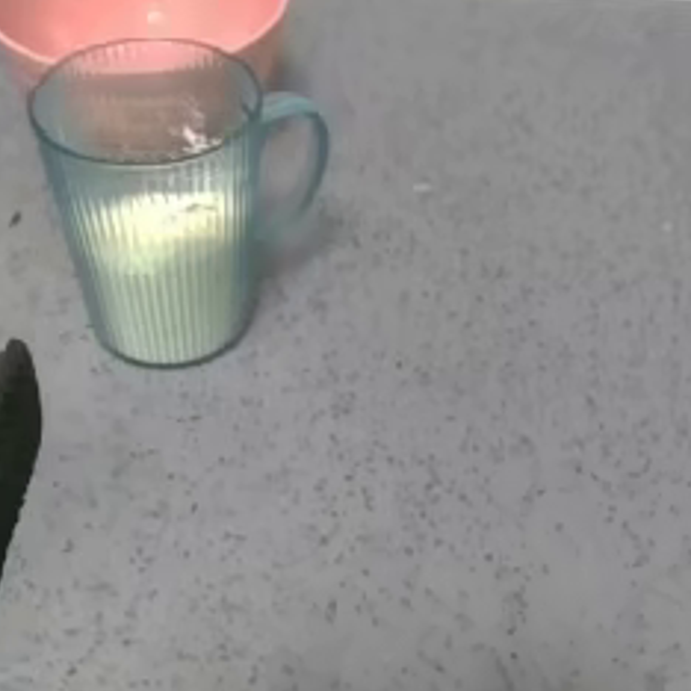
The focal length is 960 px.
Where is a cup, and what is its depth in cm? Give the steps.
Position in the image: (157, 119)
Opposite edges: (153, 38), (240, 336)
Apparent size = sqrt((240 - 153)^2 + (336 - 38)^2) = 310 px
Physical size ≈ 12.3 cm
Distance from the camera = focal length * physical size / apparent size = 960 * 12.3 / 310 = 38.1 cm
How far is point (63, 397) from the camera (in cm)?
40.2
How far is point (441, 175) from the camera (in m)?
0.502
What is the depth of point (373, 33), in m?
0.594
